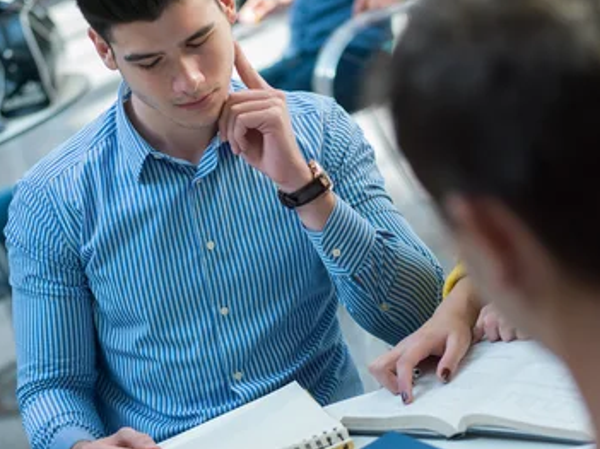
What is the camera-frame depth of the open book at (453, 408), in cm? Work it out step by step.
Opposite edges: (326, 408), (589, 420)
Physical span parallel to the image plane ≈ 31.3 cm
Span in pixels = √((589 - 326)² + (420 - 408)²) = 263 px
Focal length ≈ 1280 px
Distance from the camera = focal length × physical span / span in pixels = 1280 × 31.3 / 263 = 152.3 cm
